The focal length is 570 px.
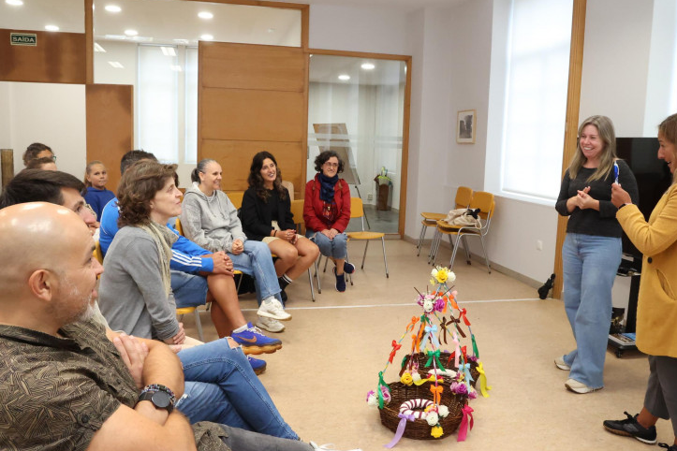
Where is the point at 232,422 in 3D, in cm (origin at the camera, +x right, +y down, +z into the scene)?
(-36, 68, 197)

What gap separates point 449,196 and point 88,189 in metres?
4.67

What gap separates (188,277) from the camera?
3484mm

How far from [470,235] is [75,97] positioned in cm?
868

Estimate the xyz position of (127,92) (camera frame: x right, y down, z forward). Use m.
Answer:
(-2.76, -1.75, 7.45)

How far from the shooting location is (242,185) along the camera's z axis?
771cm

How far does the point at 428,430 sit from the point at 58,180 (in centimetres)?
192

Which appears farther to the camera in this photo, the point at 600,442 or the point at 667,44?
the point at 667,44

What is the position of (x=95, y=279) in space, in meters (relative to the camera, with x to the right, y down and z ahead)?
(-0.50, 0.11, 1.18)

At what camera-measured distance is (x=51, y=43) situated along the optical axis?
23.6 feet

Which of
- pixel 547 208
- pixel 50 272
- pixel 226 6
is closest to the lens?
pixel 50 272

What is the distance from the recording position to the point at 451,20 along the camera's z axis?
7636 mm

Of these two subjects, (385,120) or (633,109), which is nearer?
(633,109)

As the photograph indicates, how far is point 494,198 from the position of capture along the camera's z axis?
6541mm

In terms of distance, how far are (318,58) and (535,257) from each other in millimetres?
4089

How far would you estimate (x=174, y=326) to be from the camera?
2526 mm

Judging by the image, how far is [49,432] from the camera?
98 centimetres

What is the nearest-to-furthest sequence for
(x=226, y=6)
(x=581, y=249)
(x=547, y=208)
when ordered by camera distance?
(x=581, y=249) → (x=547, y=208) → (x=226, y=6)

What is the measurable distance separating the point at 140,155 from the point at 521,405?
3.33 m

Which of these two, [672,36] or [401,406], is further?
[672,36]

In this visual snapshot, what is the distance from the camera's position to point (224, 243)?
431 cm

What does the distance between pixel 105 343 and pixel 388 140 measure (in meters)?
7.20

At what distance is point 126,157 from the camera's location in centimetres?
454
